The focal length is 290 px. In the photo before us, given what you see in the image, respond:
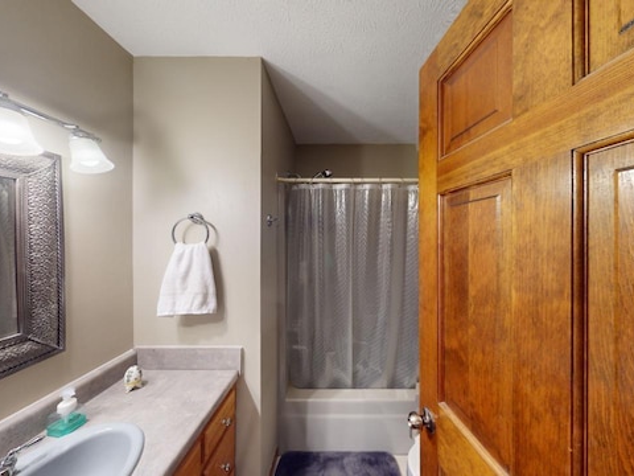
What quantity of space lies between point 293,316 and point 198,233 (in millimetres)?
987

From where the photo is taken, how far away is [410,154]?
2.68 m

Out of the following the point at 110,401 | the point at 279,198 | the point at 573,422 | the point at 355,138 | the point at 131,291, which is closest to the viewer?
the point at 573,422

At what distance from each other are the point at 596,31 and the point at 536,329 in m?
0.47

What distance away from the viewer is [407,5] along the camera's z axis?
1142 mm

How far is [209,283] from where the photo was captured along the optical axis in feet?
4.61

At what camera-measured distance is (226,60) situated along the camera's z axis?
1.48 metres

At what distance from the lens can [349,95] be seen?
1.82 m

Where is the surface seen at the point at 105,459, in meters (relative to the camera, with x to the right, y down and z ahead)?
(-0.66, 0.70, 0.95)

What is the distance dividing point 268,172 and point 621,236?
4.95 ft

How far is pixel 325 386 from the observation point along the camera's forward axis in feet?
6.89

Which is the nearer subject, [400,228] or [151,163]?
[151,163]

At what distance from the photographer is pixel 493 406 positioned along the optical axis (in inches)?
22.7

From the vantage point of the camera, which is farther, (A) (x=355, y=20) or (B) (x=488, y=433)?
(A) (x=355, y=20)

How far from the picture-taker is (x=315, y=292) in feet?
6.91

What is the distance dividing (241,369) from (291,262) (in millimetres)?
838

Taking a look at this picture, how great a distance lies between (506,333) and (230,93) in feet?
5.07

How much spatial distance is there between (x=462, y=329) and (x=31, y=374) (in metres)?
1.38

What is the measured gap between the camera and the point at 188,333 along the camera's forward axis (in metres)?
1.49

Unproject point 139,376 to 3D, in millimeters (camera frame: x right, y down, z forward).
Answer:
(-764, 599, 1294)

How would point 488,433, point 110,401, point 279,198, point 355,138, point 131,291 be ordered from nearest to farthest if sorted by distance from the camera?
point 488,433
point 110,401
point 131,291
point 279,198
point 355,138

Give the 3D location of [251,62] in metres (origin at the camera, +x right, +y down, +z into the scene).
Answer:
(-0.33, -0.89, 1.48)
